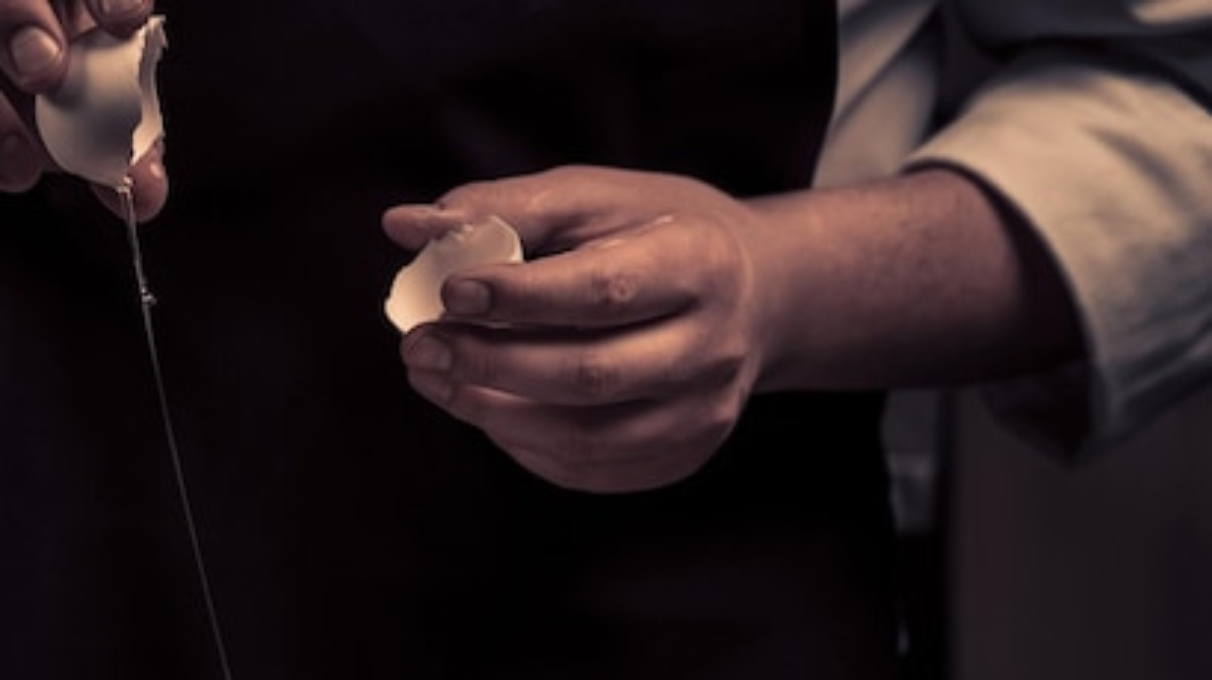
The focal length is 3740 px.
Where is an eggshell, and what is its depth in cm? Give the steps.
Location: (104, 104)
Endpoints: (75, 172), (152, 19)
Apparent size = sqrt((152 - 75)^2 + (172 - 19)^2) = 171 px
Physical size ≈ 4.4 cm
Depth = focal length * physical size / apparent size = 3740 * 4.4 / 171 = 96.2 cm
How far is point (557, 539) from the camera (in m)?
1.203
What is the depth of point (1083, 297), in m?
1.178
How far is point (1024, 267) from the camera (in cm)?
118.4
